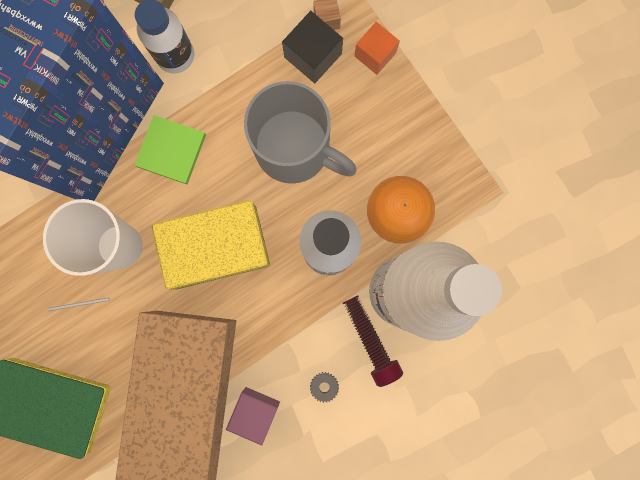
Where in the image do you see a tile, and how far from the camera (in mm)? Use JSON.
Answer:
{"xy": [170, 149], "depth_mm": 653}

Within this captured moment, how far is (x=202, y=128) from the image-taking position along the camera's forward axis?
0.664m

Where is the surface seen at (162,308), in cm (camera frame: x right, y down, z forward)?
(-16.9, 7.3, 64.7)

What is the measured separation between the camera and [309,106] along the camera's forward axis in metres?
0.625

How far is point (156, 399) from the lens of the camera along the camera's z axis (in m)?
0.575

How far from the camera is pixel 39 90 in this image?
463 millimetres

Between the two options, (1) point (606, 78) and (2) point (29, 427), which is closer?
(2) point (29, 427)

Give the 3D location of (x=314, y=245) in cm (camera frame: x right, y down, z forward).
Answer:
(-0.5, 0.5, 51.6)

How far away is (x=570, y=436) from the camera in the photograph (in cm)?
63.5

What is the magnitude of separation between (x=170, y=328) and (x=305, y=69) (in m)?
0.305

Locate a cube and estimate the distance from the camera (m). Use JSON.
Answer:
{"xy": [253, 415], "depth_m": 0.599}

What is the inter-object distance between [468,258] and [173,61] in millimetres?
384

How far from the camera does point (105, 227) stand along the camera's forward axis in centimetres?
64.2

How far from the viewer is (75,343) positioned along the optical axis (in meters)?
0.644

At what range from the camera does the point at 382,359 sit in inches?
24.39

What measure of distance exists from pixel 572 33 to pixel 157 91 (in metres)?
0.466

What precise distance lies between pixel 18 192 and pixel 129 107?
6.42 inches

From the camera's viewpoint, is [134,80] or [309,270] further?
[309,270]

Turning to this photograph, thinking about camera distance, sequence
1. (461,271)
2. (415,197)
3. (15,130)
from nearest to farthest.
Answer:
(461,271), (15,130), (415,197)
